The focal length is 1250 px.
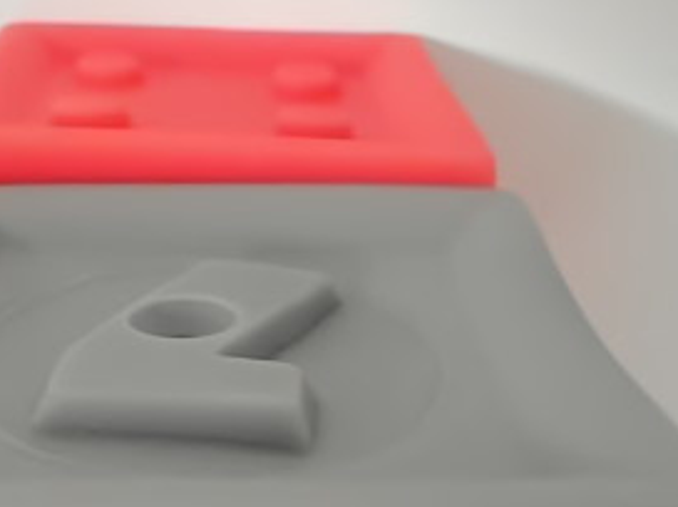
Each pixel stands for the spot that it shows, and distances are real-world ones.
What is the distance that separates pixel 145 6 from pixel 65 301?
0.249ft

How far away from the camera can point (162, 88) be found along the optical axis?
0.449 ft

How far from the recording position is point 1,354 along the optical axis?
8.4 centimetres

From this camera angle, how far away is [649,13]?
164mm

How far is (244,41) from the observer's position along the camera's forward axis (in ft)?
0.512

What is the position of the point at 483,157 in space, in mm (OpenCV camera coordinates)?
(13, -9, 114)

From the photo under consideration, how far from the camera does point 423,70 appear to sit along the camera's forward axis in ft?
0.480

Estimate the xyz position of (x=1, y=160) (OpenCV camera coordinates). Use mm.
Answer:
(-30, -8, 110)

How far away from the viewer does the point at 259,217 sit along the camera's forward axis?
0.103 meters

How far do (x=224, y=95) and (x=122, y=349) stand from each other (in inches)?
2.27

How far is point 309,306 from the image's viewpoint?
91 millimetres

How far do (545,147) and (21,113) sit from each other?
7.6 cm

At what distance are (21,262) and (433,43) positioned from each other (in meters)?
0.082

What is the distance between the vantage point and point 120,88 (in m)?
0.136

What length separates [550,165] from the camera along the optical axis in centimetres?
17.0

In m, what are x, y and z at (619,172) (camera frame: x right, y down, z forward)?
(0.037, -0.011, 0.171)
